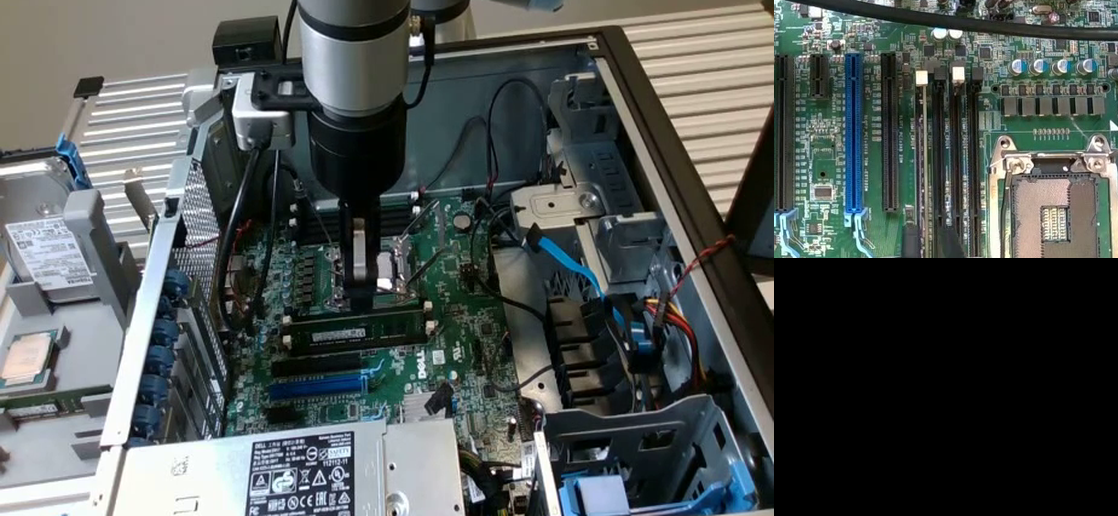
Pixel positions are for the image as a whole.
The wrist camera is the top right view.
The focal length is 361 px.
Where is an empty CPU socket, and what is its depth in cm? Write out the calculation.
Location: (1058, 212)
Opposite edges: (1013, 223), (1095, 223)
Span in the image = 1095 − 1013 = 82 px
True span ≈ 4.8 cm
Distance = focal length × true span / span in the image = 361 × 4.8 / 82 = 21.1 cm
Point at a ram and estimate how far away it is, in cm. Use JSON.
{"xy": [920, 163], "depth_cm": 21.0}
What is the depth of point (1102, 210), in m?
0.210
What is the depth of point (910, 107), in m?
0.213
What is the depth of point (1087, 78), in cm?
21.4
